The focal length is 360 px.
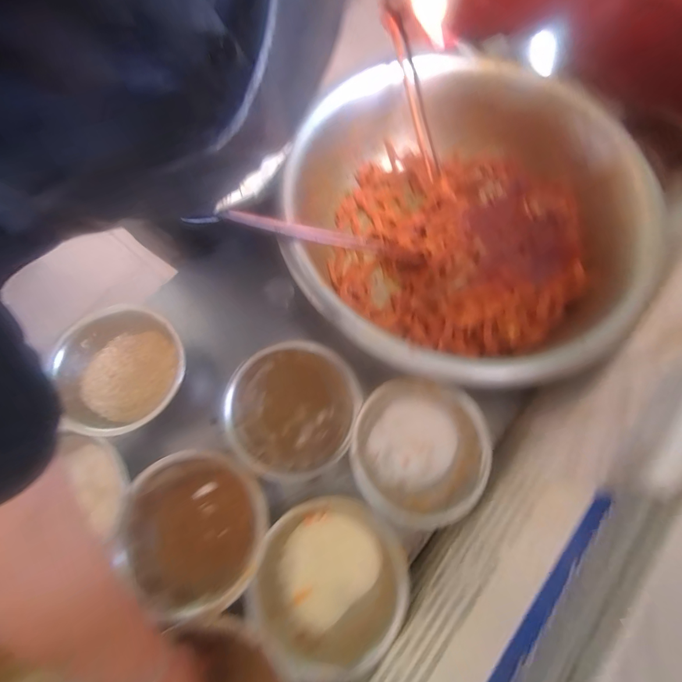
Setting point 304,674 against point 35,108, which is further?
point 304,674

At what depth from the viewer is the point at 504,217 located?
2.024 feet

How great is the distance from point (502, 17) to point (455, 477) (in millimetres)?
999

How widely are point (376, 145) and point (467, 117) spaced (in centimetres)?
17.4

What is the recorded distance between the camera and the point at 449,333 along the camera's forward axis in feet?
1.834

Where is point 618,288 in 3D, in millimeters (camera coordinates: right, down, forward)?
(419, -80, 538)

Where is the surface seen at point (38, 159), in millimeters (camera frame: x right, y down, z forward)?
(-146, -87, 171)

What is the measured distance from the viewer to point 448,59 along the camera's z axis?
2.022ft

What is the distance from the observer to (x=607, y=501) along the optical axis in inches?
11.06

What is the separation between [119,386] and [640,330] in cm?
75.2

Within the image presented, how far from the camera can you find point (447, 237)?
60.3 centimetres

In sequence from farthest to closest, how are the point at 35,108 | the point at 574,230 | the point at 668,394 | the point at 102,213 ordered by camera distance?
1. the point at 574,230
2. the point at 668,394
3. the point at 102,213
4. the point at 35,108

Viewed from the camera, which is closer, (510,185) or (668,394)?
(668,394)

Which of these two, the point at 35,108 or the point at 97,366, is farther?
the point at 97,366

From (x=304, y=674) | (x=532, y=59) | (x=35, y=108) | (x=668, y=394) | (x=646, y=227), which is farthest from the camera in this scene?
(x=532, y=59)

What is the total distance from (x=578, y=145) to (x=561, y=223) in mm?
128

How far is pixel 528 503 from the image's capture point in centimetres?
38.5

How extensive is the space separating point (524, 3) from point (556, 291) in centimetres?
68.7

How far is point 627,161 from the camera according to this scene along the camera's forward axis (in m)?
0.552

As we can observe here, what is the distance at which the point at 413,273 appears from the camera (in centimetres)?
62.4

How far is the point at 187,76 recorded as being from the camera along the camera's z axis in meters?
0.199

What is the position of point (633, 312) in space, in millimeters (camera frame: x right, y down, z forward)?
(410, -40, 499)

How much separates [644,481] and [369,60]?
0.706 metres
